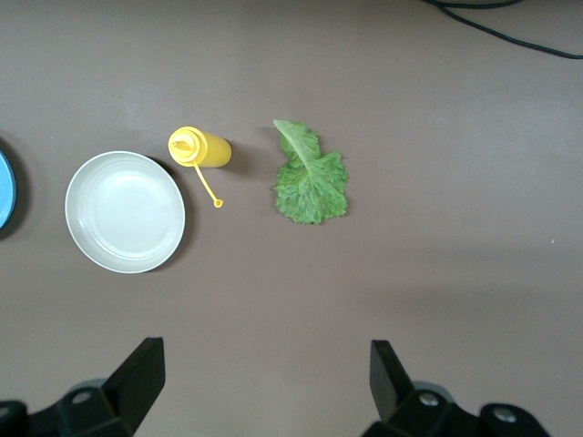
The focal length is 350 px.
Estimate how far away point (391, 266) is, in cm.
56.9
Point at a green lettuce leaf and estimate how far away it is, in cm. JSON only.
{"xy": [312, 179], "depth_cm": 53.6}
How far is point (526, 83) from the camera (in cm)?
51.6
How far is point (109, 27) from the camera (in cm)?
54.3
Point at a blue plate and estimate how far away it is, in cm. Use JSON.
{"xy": [6, 177], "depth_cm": 57.0}
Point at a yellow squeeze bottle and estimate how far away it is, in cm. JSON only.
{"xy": [193, 147], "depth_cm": 41.2}
